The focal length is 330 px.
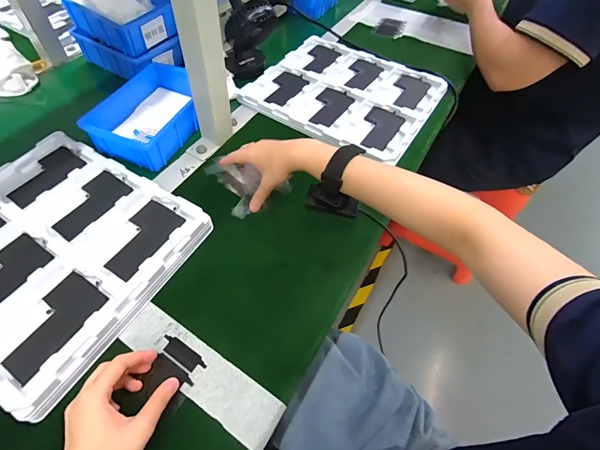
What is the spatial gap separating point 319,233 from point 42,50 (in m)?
0.679

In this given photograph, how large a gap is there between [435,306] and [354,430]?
63.5 cm

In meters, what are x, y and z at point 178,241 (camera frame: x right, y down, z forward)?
(-0.153, 0.020, 0.405)

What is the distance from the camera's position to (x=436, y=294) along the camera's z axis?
99.1 cm

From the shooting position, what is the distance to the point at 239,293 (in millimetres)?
405

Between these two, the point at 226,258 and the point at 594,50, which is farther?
the point at 594,50

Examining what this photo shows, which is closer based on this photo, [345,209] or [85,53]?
[345,209]

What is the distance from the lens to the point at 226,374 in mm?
355

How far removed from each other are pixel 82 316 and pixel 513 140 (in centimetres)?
86.7

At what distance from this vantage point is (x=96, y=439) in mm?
267

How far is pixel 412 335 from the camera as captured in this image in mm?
1056

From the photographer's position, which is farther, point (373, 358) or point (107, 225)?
point (373, 358)

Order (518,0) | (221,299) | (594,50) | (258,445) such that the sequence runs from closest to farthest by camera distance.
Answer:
(258,445) < (221,299) < (594,50) < (518,0)

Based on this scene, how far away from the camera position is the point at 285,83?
0.634 meters

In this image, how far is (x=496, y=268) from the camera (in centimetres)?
32.0

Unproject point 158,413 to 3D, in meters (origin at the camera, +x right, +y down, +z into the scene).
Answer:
(-0.131, 0.174, 0.301)

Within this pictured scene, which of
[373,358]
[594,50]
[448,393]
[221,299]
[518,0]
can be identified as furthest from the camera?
[448,393]

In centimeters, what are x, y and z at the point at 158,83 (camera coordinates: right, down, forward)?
(-26.3, -26.2, 58.4)

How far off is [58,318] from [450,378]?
104.2 cm

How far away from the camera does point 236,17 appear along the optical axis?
55.5 centimetres

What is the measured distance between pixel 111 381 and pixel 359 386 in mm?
333

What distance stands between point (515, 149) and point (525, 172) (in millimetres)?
72

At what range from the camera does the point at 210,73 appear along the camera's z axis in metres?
0.442
